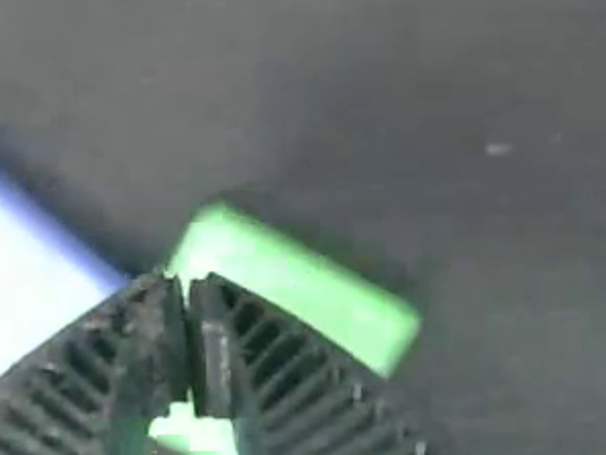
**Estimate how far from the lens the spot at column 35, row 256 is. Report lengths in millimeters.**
136 millimeters

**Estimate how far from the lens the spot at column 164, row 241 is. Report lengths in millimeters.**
146 millimeters

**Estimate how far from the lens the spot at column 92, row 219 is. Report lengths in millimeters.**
145 millimeters

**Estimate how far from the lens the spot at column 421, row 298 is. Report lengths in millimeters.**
149 millimeters

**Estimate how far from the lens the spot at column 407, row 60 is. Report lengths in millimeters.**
140 millimeters

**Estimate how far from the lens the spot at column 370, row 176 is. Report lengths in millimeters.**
144 millimeters

